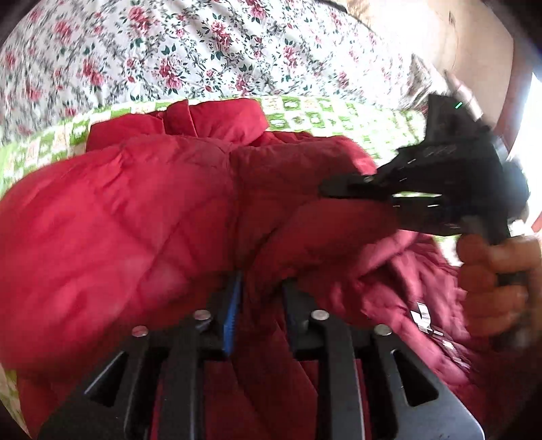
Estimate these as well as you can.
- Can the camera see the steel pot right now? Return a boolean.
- False
- Point to a floral quilt, then give the depth in inches.
- (203, 50), 10 in
- Estimate the distance that separates point (228, 72) and point (242, 91). Give it in inches. No need to be exact. Tell me briefly.
- Looks like 2 in.
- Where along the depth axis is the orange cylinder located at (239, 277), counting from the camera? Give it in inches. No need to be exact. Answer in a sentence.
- I can't tell, because I don't see any orange cylinder.
- Say the depth of point (364, 296). Give it in inches. No need to be exact. Tell me briefly.
- That's 6 in.
- Quick check: how far is the green checked bedsheet located at (305, 111) from point (322, 186)? Give it in inches. No need to be exact. Tell me briefly.
- That's roughly 11 in.
